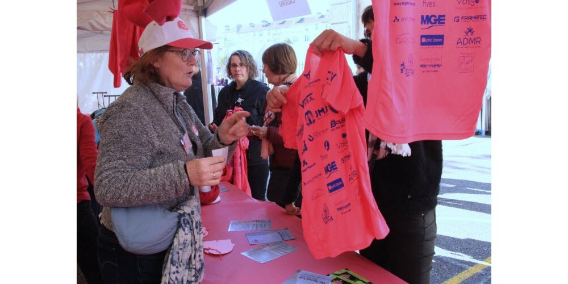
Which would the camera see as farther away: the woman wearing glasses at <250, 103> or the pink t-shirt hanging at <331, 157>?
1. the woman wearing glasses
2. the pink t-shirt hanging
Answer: 1. the woman wearing glasses
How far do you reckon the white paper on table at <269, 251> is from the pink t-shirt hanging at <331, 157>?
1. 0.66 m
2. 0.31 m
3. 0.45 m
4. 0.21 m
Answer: 3. 0.45 m
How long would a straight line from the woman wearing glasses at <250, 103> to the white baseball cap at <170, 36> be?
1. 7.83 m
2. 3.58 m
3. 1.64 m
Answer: 3. 1.64 m
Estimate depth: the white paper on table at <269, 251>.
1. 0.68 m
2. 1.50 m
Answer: 2. 1.50 m
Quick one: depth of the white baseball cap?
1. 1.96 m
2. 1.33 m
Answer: 2. 1.33 m
